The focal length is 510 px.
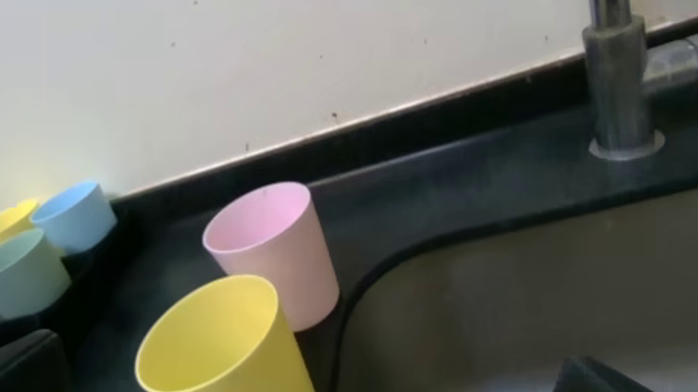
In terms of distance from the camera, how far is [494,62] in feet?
1.509

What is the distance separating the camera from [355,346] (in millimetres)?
332

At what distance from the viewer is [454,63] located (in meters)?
0.463

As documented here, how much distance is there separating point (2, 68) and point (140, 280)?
0.272 metres

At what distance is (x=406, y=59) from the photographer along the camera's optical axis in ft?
1.523

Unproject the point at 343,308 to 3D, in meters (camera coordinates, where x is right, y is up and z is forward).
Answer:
(-0.004, -0.076, 0.342)

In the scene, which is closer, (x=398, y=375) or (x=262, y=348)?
(x=262, y=348)

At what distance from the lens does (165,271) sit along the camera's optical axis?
0.474m

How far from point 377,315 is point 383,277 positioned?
0.090 ft

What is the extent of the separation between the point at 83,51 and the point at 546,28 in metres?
0.437

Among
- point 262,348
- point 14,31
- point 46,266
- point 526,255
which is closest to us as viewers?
point 262,348

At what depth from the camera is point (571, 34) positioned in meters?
0.444

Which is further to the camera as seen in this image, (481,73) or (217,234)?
(481,73)

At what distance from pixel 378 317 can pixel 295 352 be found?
0.400 ft

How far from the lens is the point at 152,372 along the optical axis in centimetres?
23.4

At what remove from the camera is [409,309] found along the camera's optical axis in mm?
375

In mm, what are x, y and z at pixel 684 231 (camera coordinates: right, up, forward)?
(218, -23, 344)

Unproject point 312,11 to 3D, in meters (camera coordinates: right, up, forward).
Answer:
(-0.033, 0.166, 0.451)

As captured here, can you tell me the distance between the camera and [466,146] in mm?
465

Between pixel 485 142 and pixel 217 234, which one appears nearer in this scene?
pixel 217 234

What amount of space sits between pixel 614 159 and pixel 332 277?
0.220 meters

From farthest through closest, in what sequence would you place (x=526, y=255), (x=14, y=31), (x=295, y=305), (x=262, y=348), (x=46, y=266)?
(x=14, y=31), (x=46, y=266), (x=526, y=255), (x=295, y=305), (x=262, y=348)

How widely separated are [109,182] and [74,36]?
0.163 m
